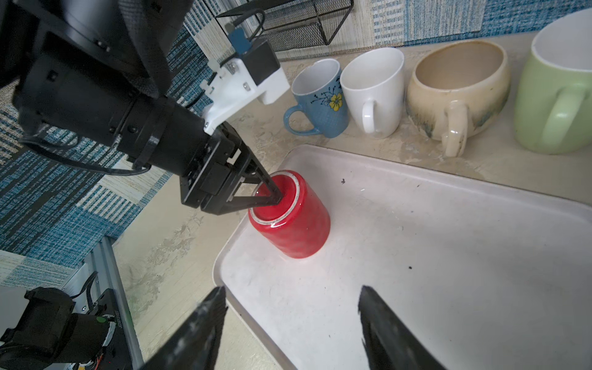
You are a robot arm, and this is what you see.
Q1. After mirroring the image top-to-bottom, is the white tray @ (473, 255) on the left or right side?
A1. Right

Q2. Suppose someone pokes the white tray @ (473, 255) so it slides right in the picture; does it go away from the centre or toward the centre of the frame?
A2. Away from the centre

